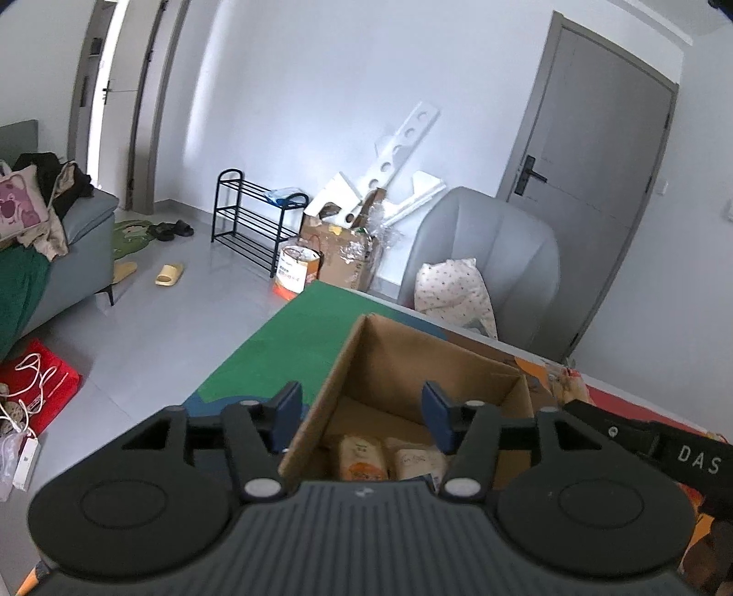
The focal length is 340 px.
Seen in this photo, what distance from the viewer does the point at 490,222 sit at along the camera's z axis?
1.019 meters

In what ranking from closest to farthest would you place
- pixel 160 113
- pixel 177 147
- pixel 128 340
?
pixel 128 340, pixel 160 113, pixel 177 147

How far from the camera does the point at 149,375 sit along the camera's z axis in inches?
45.22

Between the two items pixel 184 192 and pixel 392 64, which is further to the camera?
pixel 184 192

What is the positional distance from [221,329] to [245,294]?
0.340 m

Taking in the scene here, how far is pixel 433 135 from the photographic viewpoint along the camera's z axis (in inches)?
67.04

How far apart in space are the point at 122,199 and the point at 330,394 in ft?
9.623

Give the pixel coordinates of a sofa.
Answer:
[68, 256]

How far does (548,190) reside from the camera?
162.6cm

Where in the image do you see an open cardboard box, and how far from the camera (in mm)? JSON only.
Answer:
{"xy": [403, 361], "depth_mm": 306}

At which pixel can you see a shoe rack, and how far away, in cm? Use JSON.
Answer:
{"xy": [257, 215], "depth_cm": 218.5}

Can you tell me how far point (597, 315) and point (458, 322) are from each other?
138.6 centimetres

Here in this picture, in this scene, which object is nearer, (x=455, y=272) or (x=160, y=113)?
(x=455, y=272)

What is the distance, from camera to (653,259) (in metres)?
1.265

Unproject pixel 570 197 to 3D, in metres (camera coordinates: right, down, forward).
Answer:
(1.165, -0.619, 1.598)

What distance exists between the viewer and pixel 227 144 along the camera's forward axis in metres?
2.084

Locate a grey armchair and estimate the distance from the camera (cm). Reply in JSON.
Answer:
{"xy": [485, 256], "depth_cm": 104.3}

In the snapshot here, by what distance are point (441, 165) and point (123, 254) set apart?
197.7cm

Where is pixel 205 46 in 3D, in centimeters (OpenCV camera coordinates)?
(-117.7, -195.1, 178.7)

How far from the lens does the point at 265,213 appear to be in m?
2.148

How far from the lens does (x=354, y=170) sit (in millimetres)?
1911
